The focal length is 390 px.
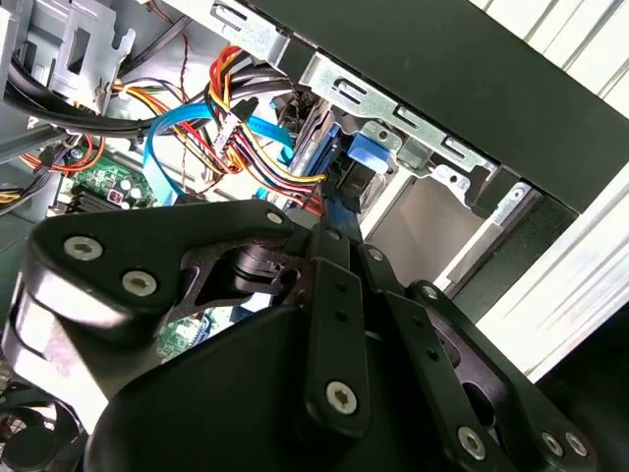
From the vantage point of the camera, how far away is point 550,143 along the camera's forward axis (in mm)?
143

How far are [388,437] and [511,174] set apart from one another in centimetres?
12.2

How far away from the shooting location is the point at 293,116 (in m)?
0.27

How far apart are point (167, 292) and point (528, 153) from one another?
0.14 meters

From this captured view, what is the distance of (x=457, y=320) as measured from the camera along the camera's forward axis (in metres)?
0.11

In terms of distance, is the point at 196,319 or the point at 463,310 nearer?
the point at 463,310

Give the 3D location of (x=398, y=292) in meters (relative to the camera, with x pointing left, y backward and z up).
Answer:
(-0.025, -0.112, -0.017)

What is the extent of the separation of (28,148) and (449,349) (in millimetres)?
267

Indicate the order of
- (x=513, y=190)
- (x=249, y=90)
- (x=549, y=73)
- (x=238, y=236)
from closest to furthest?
(x=238, y=236) < (x=549, y=73) < (x=513, y=190) < (x=249, y=90)

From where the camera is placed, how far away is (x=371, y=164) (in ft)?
0.53

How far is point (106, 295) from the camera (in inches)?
2.48

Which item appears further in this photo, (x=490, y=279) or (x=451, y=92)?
(x=490, y=279)

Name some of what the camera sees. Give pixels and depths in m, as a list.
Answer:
- blue carrier (363, 162): 0.160 m

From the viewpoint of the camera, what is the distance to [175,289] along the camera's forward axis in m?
0.07

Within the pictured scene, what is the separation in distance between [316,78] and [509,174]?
8.4cm

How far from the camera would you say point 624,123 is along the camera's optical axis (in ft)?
0.46

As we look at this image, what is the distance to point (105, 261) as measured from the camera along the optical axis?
6.9 cm

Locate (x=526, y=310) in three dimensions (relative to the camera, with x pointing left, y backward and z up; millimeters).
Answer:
(-217, -393, -78)
